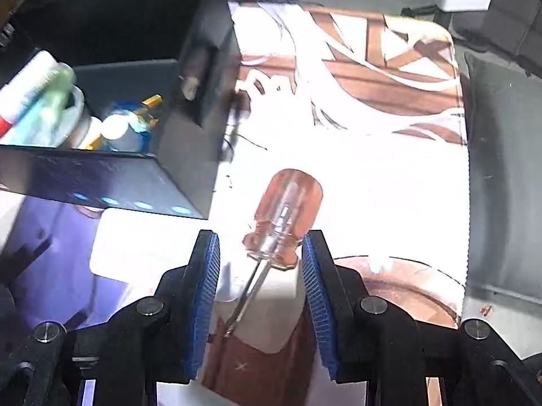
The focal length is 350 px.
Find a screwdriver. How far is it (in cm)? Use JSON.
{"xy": [279, 222], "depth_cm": 15.1}
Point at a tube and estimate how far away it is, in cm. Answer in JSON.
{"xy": [19, 97], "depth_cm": 17.6}
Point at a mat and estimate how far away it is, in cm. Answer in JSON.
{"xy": [386, 125], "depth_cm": 19.2}
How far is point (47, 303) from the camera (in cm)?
16.5
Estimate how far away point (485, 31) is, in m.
0.22
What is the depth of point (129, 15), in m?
0.20
